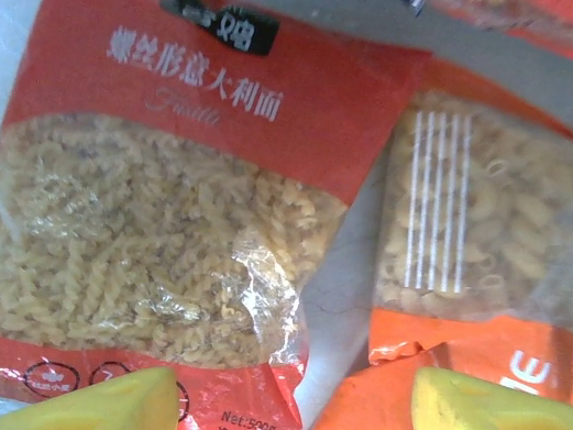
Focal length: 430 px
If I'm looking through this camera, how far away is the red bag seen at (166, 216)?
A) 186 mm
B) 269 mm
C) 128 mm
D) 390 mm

A) 186 mm

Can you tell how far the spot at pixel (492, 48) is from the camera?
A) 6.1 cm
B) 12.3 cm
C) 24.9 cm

C) 24.9 cm

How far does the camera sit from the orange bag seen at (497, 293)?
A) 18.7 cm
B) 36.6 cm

A) 18.7 cm

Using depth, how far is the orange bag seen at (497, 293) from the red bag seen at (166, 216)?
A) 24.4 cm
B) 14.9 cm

B) 14.9 cm

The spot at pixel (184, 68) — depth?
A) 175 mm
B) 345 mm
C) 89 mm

A) 175 mm

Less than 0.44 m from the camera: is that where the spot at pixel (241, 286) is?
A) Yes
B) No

A) Yes

